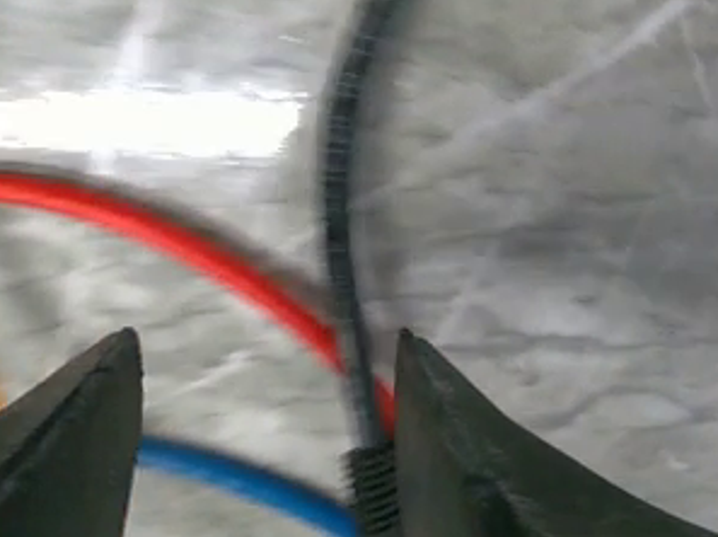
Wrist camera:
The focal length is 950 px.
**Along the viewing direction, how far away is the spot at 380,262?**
181 millimetres

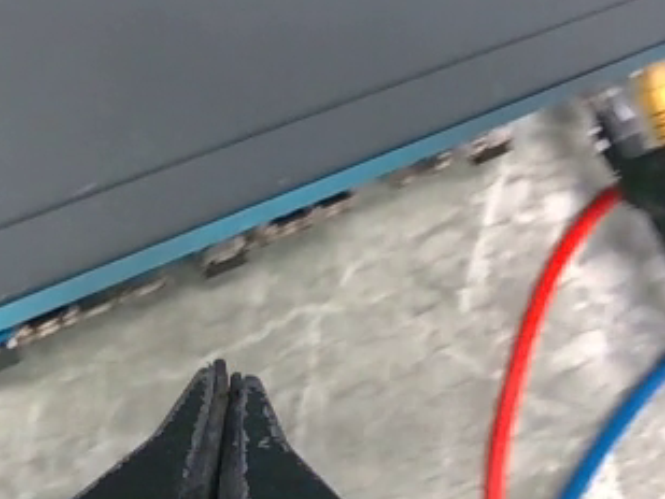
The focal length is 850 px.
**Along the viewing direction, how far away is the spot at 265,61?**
213 millimetres

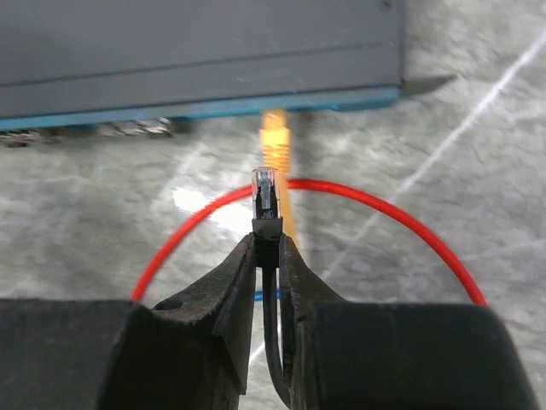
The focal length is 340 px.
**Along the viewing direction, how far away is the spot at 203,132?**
195 millimetres

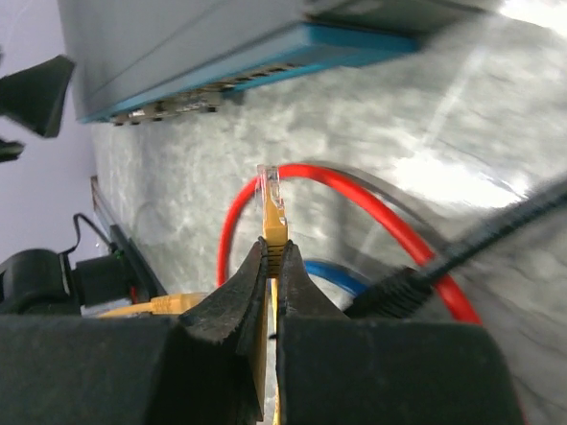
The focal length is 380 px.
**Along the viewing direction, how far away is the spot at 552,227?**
89 millimetres

